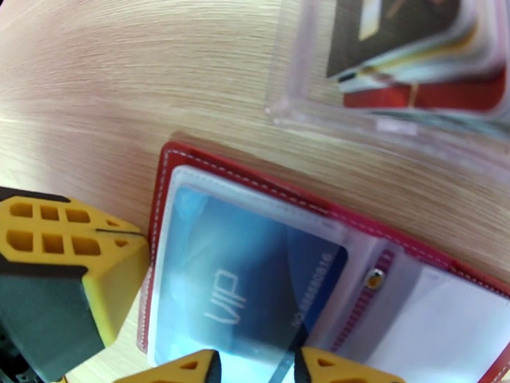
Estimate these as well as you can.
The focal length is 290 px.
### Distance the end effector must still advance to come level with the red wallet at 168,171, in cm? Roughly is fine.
3 centimeters.

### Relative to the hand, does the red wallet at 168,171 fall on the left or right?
Left.

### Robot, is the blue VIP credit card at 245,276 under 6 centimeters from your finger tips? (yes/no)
Yes.

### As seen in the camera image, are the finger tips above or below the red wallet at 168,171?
Below.

